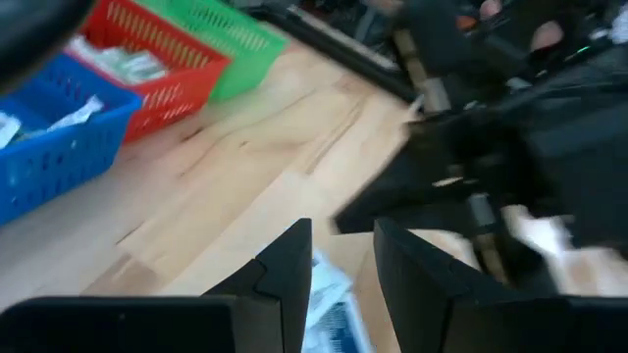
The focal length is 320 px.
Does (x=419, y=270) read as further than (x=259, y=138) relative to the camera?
No

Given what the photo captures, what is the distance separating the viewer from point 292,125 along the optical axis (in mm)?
347

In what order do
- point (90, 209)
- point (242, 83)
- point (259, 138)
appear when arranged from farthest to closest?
1. point (242, 83)
2. point (259, 138)
3. point (90, 209)

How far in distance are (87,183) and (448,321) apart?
0.22 metres

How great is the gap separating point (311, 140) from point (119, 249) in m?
0.21

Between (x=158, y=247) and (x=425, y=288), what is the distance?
0.550 feet

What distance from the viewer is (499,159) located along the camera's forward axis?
0.15 m

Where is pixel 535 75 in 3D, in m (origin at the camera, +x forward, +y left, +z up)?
(0.158, -0.110, 0.052)

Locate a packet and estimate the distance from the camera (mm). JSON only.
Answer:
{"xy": [329, 304], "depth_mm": 204}

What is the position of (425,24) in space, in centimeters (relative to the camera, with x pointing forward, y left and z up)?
(15.1, -5.2, 7.5)

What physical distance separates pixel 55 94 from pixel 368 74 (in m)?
0.45

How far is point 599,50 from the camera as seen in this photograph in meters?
0.15

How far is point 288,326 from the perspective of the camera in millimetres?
65

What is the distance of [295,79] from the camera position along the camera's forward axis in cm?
43.8

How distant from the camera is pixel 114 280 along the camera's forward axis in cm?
16.4

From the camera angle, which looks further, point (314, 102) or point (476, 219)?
point (314, 102)

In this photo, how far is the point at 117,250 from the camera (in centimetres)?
17.6

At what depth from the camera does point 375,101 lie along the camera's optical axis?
1.626 ft
